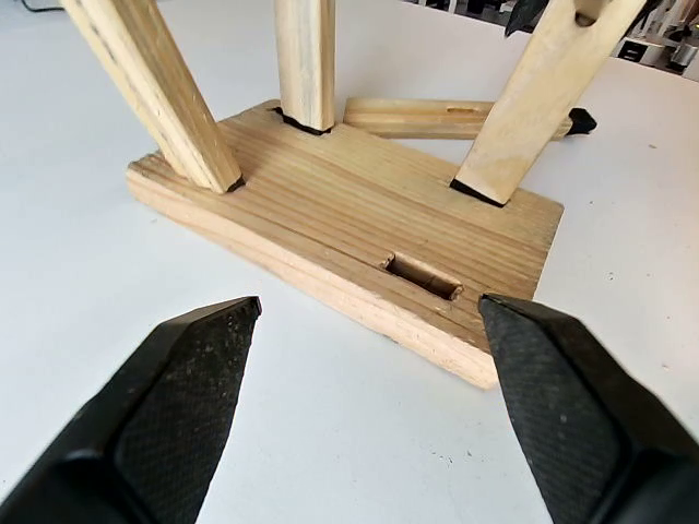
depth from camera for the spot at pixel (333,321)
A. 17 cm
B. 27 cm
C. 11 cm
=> A
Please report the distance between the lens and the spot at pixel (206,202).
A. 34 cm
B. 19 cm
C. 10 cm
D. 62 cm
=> B
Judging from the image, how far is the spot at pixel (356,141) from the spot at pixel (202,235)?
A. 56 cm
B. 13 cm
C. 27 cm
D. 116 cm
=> B
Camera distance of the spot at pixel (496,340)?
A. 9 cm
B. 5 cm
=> A
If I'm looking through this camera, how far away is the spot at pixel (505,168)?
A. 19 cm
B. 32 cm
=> A
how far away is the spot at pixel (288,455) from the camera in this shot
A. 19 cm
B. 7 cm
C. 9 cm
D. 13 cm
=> D
